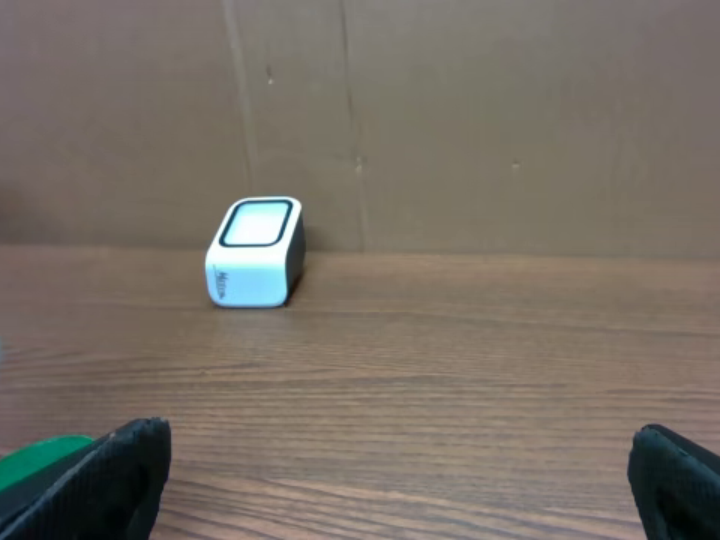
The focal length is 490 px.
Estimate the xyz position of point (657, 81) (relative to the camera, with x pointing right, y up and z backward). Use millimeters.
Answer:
(311, 197, -480)

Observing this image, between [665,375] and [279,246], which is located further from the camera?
[279,246]

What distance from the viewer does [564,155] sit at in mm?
535

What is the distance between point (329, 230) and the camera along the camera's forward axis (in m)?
0.66

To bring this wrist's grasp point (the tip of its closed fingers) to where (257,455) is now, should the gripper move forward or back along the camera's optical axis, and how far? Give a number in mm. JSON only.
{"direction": "forward", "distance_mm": 252}

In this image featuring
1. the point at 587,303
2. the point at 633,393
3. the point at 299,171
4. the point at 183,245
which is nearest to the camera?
the point at 633,393

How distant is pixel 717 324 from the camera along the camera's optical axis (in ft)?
1.39

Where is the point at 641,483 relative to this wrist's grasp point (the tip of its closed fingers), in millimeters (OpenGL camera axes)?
(45, -6, 8)

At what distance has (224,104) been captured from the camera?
2.046ft

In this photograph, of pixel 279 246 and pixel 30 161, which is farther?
pixel 30 161

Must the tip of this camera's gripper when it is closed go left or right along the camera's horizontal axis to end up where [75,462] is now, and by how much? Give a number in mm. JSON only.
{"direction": "left", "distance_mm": 50}

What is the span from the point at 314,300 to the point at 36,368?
0.869 ft

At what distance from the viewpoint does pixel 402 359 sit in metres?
0.43

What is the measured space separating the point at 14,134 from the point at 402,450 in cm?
73.5

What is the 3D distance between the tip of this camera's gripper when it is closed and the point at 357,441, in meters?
0.27

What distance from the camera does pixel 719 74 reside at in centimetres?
46.2

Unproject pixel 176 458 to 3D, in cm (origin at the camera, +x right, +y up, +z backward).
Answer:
(-12.8, -13.2, -35.2)

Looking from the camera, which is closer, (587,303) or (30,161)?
(587,303)

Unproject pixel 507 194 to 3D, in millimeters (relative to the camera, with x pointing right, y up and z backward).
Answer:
(178, 91, -570)

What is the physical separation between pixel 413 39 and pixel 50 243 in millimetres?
642

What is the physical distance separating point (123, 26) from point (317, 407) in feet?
1.76

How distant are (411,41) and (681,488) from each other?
54.2 cm

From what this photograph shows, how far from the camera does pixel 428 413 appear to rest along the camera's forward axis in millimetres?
364

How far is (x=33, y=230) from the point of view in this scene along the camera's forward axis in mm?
799

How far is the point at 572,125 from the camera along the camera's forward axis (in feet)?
1.71

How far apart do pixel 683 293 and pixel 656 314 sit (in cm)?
6.0

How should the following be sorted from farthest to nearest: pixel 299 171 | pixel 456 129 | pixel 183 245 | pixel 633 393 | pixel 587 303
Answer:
pixel 183 245 → pixel 299 171 → pixel 456 129 → pixel 587 303 → pixel 633 393
